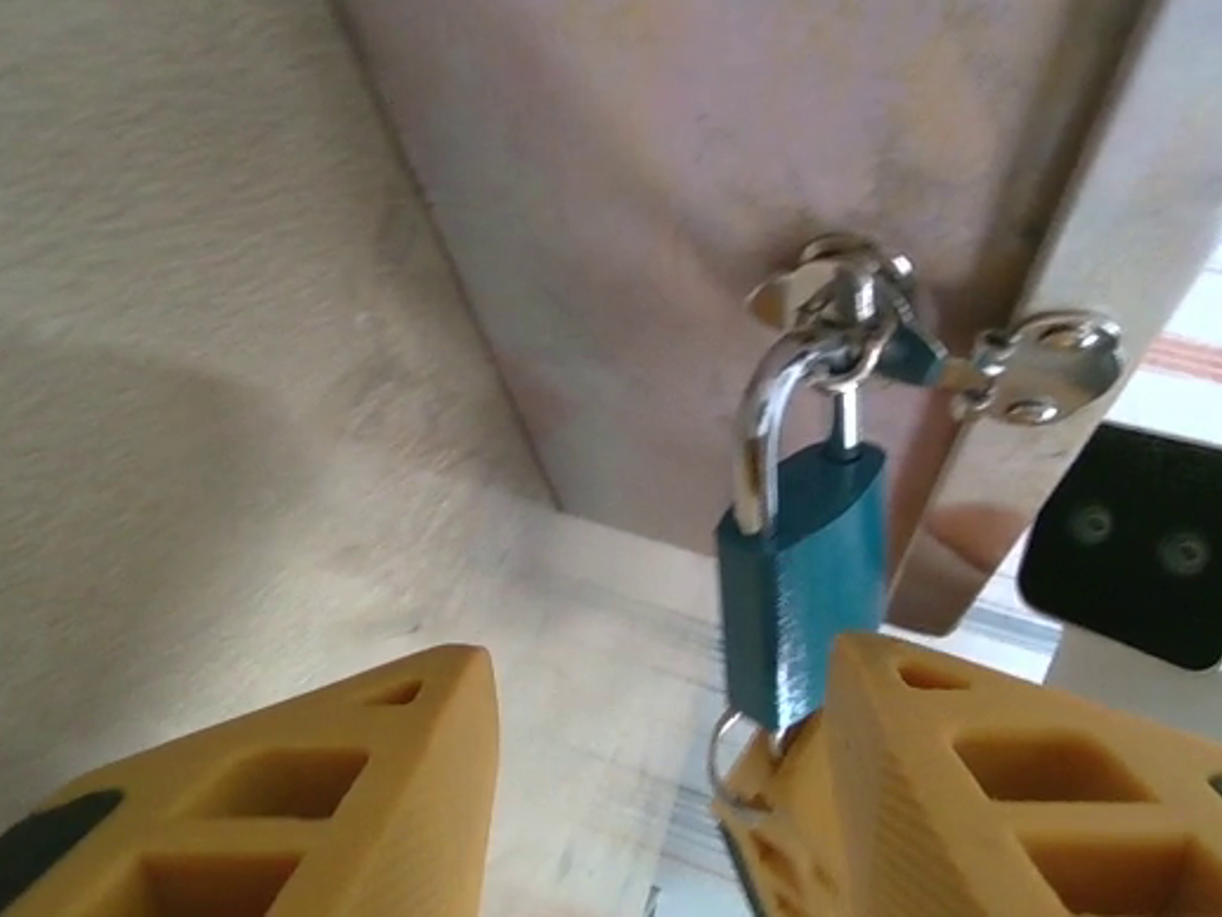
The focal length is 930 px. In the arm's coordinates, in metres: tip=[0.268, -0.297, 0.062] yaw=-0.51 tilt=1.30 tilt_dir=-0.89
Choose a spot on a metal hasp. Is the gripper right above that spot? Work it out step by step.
Metal hasp: pixel (1036, 372)
Going straight down, the gripper lands at: (263, 563)
Gap right in the picture ≈ 0.034 m
Gap up in the picture ≈ 0.020 m
Picture right, in the arm's axes = (cos(yaw), sin(yaw)) = (cos(-0.51), sin(-0.51)) = (0.873, -0.488)
Picture up, in the arm's axes = (-sin(yaw), cos(yaw)) = (0.488, 0.873)
Move = gap right × picture right + gap up × picture up = 0.034 × (0.873, -0.488) + 0.020 × (0.488, 0.873) = (0.039, 0.001) m
Target = tip + move = (0.268, -0.297) + (0.039, 0.001) = (0.307, -0.296) m
Distance to move = √(0.039² + 0.001²) = 0.039 m
Lined up (within 0.02 m)? 0.039 ≥ 0.02, so no
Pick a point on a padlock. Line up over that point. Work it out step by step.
Padlock: pixel (804, 525)
Going straight down, the gripper lands at: (263, 563)
Gap right in the picture ≈ 0.018 m
Gap up in the picture ≈ 0.007 m
Picture right, in the arm's axes = (cos(yaw), sin(yaw)) = (cos(-0.51), sin(-0.51)) = (0.873, -0.488)
Picture up, in the arm's axes = (-sin(yaw), cos(yaw)) = (0.488, 0.873)
Move = gap right × picture right + gap up × picture up = 0.018 × (0.873, -0.488) + 0.007 × (0.488, 0.873) = (0.019, -0.003) m
Target = tip + move = (0.268, -0.297) + (0.019, -0.003) = (0.287, -0.300) m
Distance to move = √(0.019² + (-0.003)²) = 0.019 m
Lined up already (within 0.02 m)? 0.019 < 0.02, so yes
